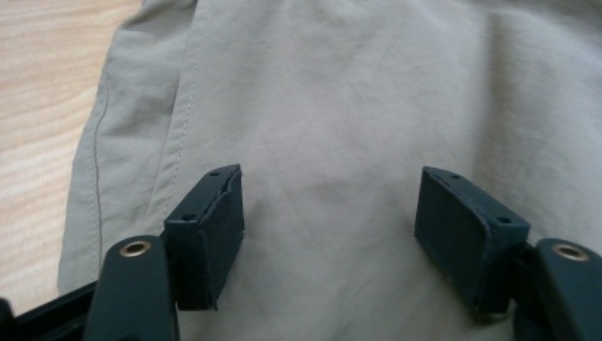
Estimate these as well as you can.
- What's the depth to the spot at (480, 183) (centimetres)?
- 10.6 centimetres
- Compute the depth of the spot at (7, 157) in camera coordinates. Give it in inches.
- 4.8 inches
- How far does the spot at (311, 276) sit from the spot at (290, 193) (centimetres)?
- 2.7 centimetres
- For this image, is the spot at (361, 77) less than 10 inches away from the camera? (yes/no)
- Yes
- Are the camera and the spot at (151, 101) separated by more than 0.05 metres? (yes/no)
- Yes
